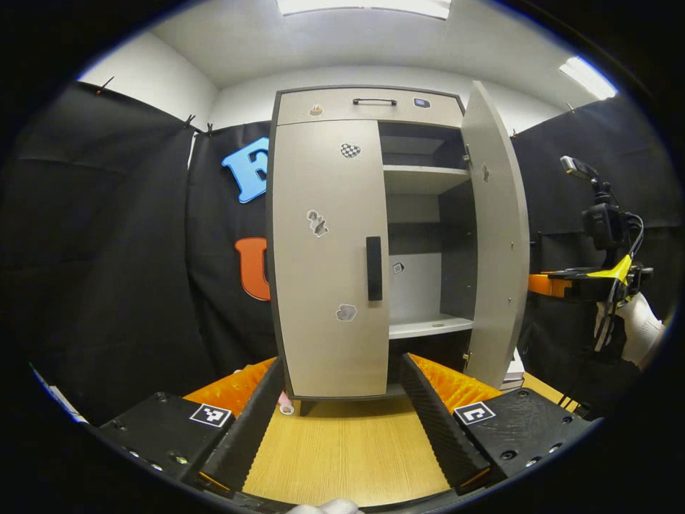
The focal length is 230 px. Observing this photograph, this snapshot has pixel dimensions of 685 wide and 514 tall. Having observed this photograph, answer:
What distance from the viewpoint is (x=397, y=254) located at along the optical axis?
0.778 metres

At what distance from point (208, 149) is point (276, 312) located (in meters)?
1.003

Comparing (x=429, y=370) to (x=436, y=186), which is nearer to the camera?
(x=429, y=370)

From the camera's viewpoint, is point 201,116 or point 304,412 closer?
point 304,412

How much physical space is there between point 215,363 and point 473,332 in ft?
3.685

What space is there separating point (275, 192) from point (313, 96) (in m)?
0.334

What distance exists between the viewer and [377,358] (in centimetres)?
52.5

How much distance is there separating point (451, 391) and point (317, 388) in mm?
560

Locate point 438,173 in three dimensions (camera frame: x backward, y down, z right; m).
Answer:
(-0.509, -0.239, 0.240)

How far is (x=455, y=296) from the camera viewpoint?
2.167 ft

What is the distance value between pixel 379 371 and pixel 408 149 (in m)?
0.772

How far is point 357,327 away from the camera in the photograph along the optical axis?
1.678ft

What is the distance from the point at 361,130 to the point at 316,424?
972 mm

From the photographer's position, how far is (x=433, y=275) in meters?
0.791

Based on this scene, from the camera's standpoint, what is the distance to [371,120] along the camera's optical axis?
47.9 cm

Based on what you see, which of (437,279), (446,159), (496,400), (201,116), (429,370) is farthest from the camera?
(201,116)

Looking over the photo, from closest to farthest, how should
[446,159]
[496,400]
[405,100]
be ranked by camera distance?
[496,400], [405,100], [446,159]

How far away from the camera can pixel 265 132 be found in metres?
0.950

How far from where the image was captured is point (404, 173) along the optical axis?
0.526 meters

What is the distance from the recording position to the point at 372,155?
0.482m

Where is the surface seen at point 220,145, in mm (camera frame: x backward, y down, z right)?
(-921, -645, -621)

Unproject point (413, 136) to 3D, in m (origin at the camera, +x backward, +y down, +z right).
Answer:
(-0.563, -0.399, 0.204)

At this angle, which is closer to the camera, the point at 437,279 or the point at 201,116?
the point at 437,279
